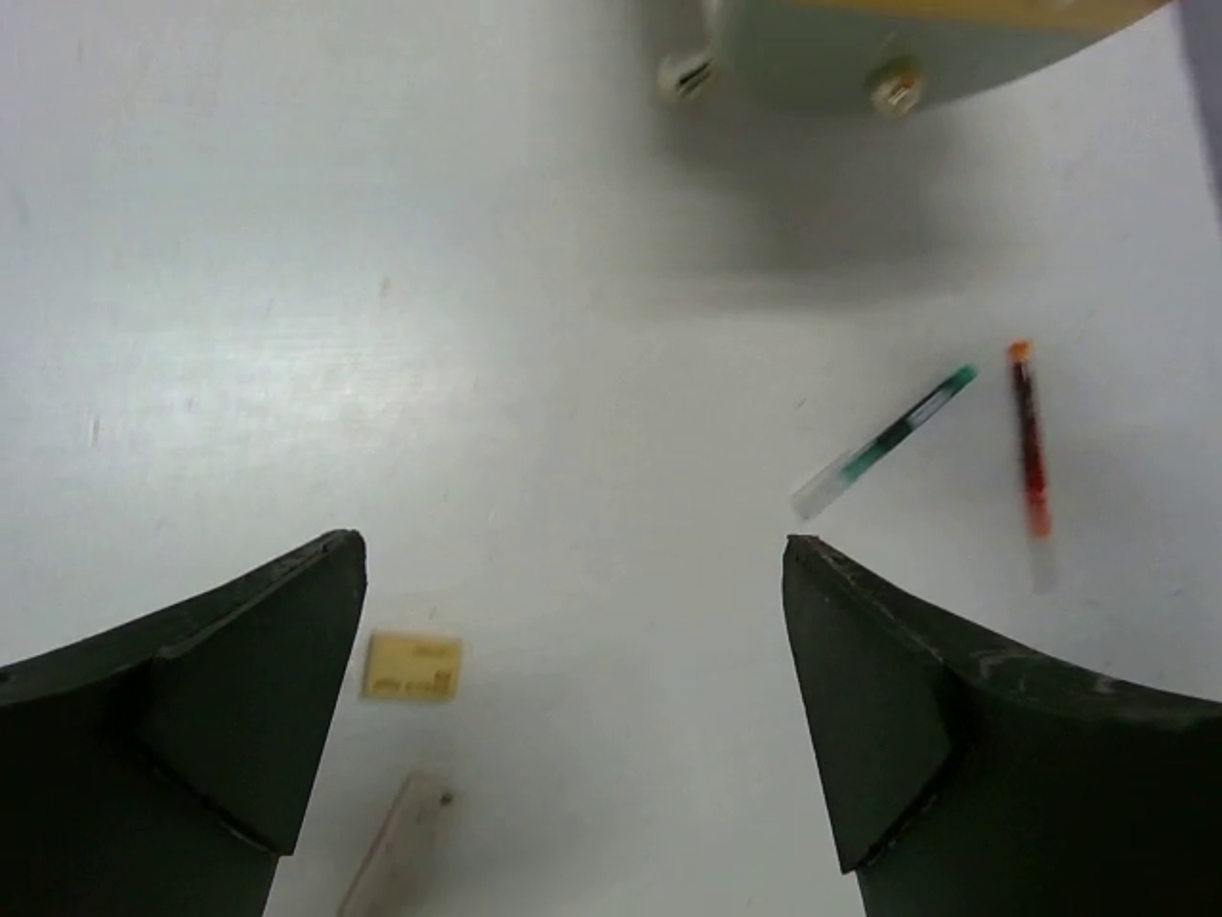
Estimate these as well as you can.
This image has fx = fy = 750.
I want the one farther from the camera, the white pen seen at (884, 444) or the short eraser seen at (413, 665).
the white pen

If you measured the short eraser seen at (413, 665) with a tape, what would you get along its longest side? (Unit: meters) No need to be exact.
approx. 0.03 m

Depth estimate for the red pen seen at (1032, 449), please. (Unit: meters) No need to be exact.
approx. 0.42 m

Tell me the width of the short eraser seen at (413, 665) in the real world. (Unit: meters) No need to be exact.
approx. 0.02 m

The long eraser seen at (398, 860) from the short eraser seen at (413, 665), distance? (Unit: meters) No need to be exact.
approx. 0.07 m

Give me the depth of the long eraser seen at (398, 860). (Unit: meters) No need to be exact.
approx. 0.26 m

